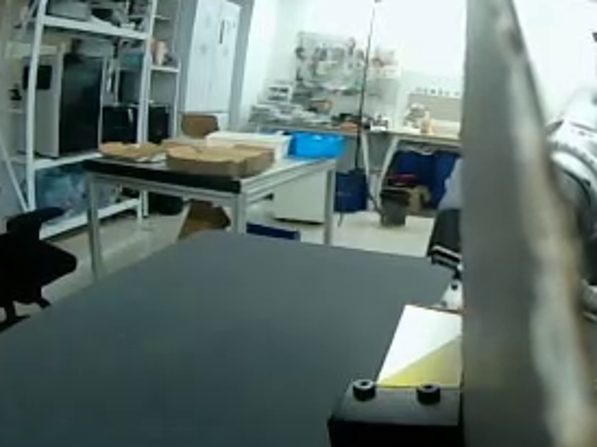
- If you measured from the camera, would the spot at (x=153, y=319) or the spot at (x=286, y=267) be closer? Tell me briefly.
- The spot at (x=153, y=319) is in front.
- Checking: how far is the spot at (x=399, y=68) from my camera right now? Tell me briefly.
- That's 4.56m.
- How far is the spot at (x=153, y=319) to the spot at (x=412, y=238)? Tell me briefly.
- 3.11m
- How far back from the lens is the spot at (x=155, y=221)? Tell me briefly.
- Around 3.64m.
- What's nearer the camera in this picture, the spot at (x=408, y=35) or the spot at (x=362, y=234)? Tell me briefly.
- That would be the spot at (x=362, y=234).
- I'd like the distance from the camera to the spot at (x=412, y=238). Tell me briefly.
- Its depth is about 3.45m.
